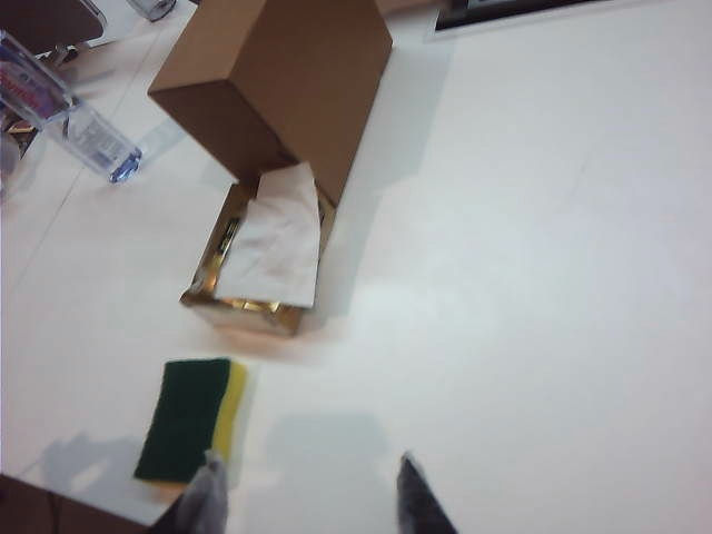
(1) Tell me how far into the scene the sponge at 191,417 sits, measured from the camera. (Unit: cm) Reply in plain English.
Solution: The sponge at 191,417 sits 42.4 cm from the camera.
(2) Estimate the camera's range to the spot at 255,216. (Unit: cm) Reply in plain English.
Solution: The distance between the lens and the spot at 255,216 is 45.8 cm.
(3) Need depth of the spot at 491,477 from the camera. (Unit: cm) Reply in plain English.
Solution: The z-distance from the camera to the spot at 491,477 is 33.7 cm.
